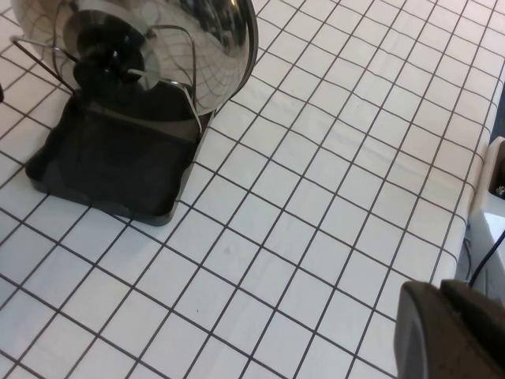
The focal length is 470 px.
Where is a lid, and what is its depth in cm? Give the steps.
Position in the image: (186, 43)
Opposite edges: (42, 57), (256, 57)
Apparent size = 256 - 42 = 214 px
Physical size: about 18.8 cm
Distance = focal length * physical size / apparent size = 470 * 18.8 / 214 = 41.3 cm
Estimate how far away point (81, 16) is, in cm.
37.6
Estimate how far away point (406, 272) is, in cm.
47.4
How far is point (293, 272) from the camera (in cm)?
45.6
